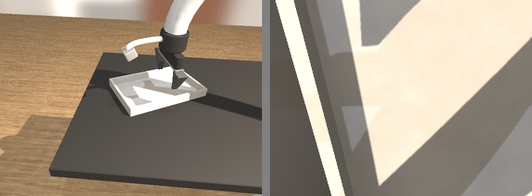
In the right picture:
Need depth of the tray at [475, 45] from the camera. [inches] Around 7.5 in.
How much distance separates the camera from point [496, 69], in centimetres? Around 19.9 cm.
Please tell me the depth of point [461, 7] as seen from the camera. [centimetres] Around 17.8 cm.
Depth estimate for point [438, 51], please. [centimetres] Around 18.9 cm.
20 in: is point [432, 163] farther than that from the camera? No.
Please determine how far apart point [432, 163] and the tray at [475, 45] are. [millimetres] Around 77 mm.
